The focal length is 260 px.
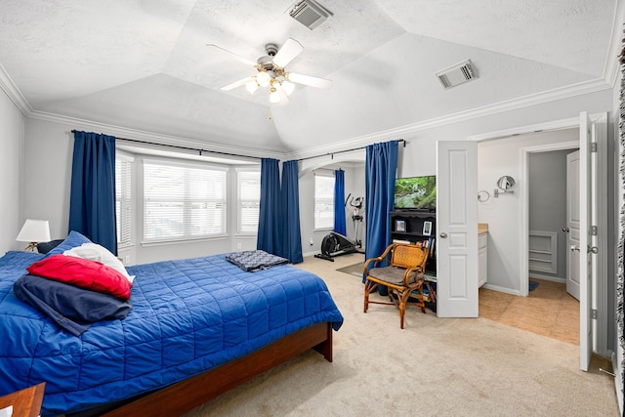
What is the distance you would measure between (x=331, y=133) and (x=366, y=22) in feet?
7.35

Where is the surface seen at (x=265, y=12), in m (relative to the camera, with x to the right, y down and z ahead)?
(-0.40, -1.64, 2.18)

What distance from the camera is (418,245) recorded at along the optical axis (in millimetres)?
3414

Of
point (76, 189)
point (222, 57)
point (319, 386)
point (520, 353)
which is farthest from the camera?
point (76, 189)

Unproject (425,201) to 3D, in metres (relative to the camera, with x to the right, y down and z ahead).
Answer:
(1.54, -0.09, 3.57)

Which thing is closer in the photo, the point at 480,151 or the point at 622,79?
the point at 622,79

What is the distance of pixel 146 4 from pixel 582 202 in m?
3.68

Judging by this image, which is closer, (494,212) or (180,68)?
(180,68)

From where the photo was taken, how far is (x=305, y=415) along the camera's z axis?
1658mm

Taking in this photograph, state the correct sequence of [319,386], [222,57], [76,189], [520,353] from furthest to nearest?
[76,189]
[222,57]
[520,353]
[319,386]

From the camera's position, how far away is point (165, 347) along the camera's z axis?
4.75 feet

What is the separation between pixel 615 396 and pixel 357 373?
176 cm

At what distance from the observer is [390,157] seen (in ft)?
12.9

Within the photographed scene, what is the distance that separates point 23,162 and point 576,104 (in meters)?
6.13

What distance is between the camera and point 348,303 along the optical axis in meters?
3.48

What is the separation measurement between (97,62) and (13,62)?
0.58 meters

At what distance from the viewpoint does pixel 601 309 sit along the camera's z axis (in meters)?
2.30

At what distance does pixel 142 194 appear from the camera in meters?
4.49

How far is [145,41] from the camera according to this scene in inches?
95.0

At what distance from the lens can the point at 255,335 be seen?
69.9 inches

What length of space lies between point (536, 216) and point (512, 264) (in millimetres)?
1368

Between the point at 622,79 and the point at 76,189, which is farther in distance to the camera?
the point at 76,189

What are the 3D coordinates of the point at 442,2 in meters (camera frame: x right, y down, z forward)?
(0.97, -1.53, 1.94)
